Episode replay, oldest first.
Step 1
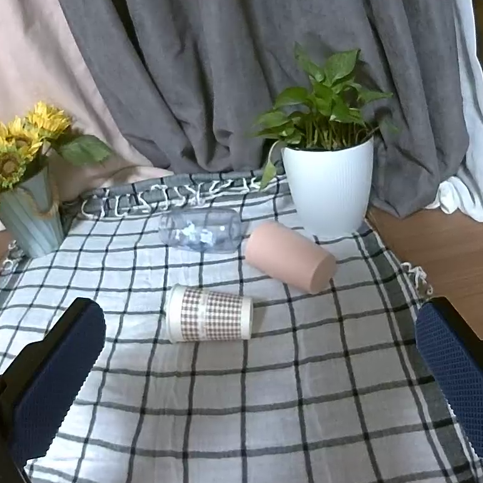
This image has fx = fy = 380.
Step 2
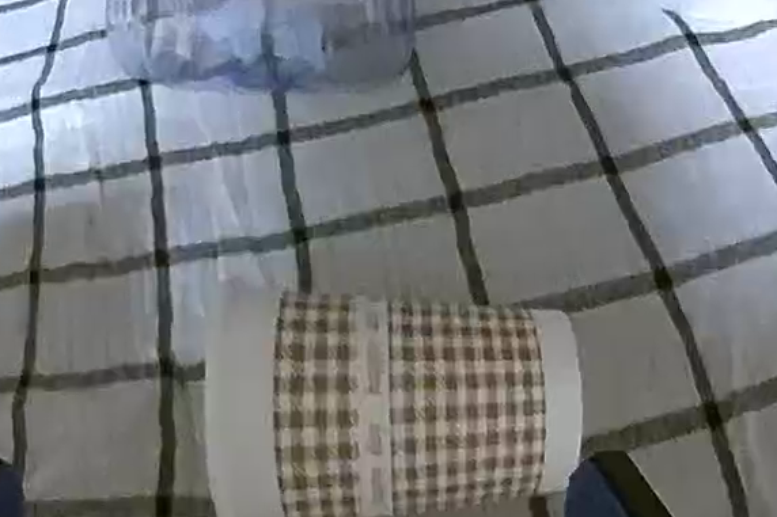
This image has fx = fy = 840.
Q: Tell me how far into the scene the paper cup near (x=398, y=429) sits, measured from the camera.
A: about 0.197 meters
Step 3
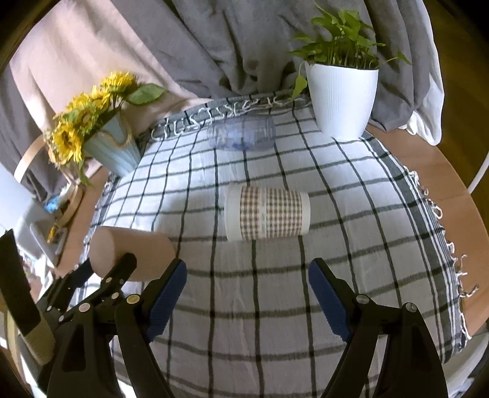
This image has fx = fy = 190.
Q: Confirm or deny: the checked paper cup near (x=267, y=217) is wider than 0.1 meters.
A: no
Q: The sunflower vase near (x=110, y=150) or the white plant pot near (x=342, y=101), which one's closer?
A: the white plant pot
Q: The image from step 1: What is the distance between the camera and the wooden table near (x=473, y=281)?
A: about 0.453 meters
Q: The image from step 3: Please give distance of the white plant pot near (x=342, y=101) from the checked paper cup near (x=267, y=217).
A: about 0.241 meters
